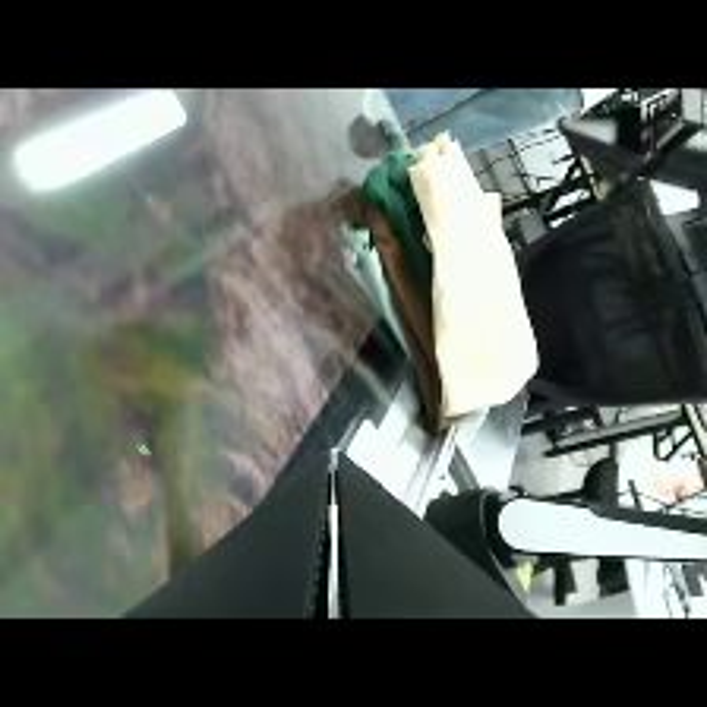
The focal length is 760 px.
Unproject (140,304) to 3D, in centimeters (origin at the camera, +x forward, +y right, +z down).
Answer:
(61.6, -15.4, -5.0)

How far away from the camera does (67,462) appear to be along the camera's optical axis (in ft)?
1.694

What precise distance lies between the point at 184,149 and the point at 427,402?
431 millimetres

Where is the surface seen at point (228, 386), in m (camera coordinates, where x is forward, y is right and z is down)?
(0.678, -0.090, 0.019)

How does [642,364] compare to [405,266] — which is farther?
[642,364]

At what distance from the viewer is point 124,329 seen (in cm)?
59.4

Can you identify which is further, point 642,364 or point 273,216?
point 642,364

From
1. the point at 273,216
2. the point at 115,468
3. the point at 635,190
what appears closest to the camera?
the point at 115,468

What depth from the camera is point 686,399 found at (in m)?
1.637

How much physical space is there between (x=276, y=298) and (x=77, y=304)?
0.254 meters

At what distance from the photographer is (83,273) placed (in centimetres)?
57.6

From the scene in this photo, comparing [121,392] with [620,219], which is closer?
[121,392]

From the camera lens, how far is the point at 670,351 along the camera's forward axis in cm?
161.6

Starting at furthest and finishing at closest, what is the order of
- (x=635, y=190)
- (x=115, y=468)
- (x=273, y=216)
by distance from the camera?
(x=635, y=190), (x=273, y=216), (x=115, y=468)

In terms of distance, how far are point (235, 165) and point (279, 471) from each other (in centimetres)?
32.1

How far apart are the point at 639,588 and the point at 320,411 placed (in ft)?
3.874

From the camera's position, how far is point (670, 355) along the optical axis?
1.618m

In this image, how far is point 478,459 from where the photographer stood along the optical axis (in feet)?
3.497

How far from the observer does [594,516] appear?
0.786 meters

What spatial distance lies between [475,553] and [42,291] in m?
0.502

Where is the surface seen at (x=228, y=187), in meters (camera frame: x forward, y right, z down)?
(0.764, -0.102, -0.180)

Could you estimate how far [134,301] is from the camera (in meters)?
0.611

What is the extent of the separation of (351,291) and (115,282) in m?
0.364
